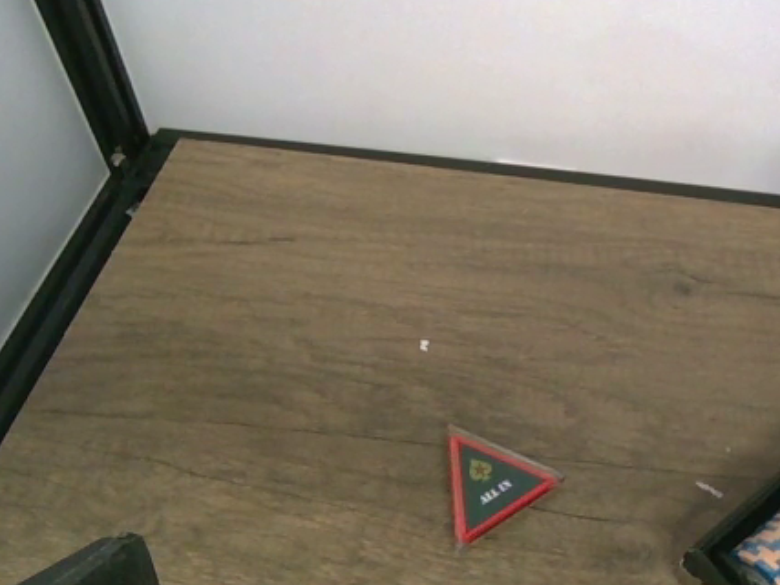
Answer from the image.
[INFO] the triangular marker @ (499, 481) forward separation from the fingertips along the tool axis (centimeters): 23.5
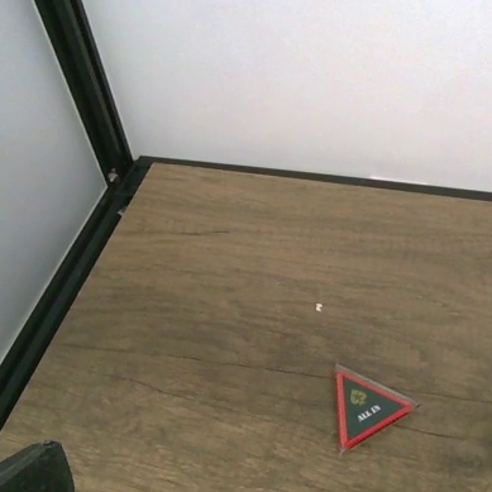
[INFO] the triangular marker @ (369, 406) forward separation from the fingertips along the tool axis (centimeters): 22.5
